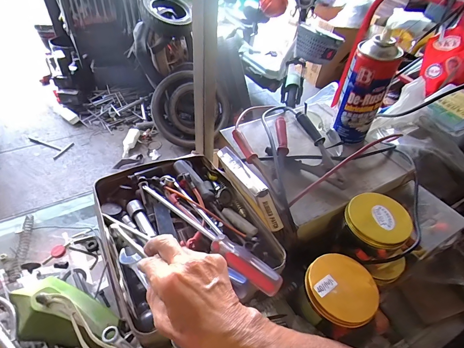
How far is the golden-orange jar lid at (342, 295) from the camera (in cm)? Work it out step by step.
Endpoints: (306, 290), (378, 291)
Actual span ≈ 8.8 cm
Apparent span = sqrt((378 - 306)^2 + (291 - 290)^2) = 72 px
Focal length ≈ 280 px
Distance from the camera = focal length * actual span / apparent span = 280 * 8.8 / 72 = 34.2 cm
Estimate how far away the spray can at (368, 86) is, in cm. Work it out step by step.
Endpoints: (390, 30), (340, 137)
Actual span ≈ 18.8 cm
Apparent span = sqrt((390 - 340)^2 + (137 - 30)^2) = 118 px
Distance from the camera = focal length * actual span / apparent span = 280 * 18.8 / 118 = 44.6 cm
